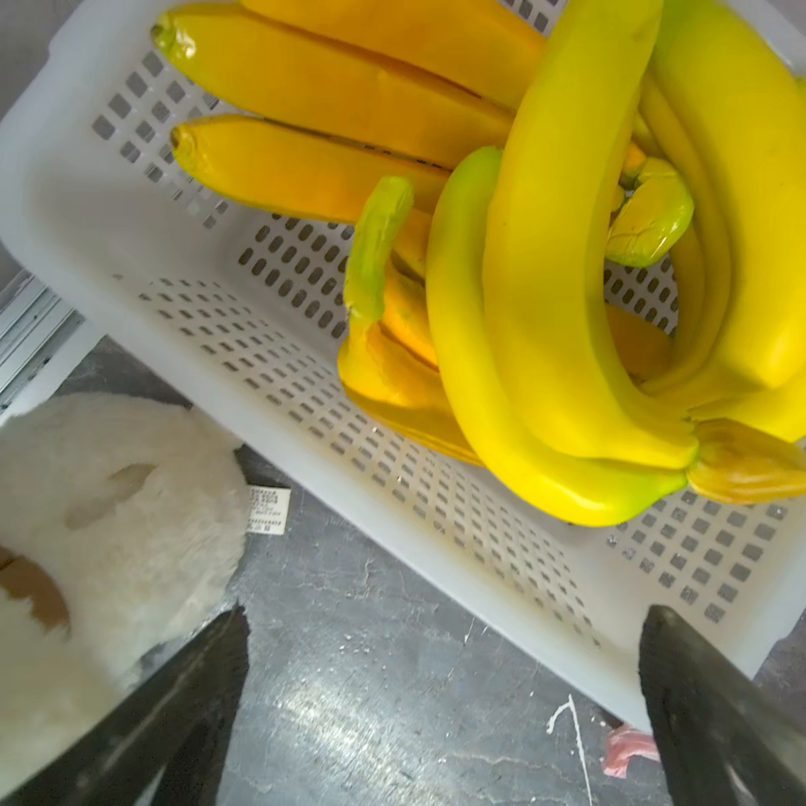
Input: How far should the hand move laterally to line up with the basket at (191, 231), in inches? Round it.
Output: 5 inches left
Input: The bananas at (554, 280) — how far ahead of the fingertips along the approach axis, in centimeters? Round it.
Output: 9 centimeters
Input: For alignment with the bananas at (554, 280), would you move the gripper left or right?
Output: right
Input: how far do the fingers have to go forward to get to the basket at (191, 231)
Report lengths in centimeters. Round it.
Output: 17 centimeters
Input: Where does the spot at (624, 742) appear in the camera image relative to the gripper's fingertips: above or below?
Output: below
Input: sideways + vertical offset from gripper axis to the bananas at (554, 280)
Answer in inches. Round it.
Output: 1 inch right, 2 inches up
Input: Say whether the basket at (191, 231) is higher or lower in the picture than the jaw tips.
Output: higher
